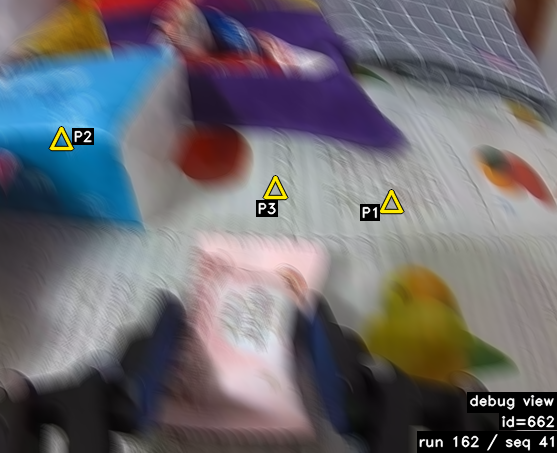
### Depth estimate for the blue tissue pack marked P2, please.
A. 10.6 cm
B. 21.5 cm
A.

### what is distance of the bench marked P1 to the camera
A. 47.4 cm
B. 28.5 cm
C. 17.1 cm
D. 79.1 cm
C.

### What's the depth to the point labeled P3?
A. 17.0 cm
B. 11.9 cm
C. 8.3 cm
A.

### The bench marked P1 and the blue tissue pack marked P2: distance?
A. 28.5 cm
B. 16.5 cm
B.

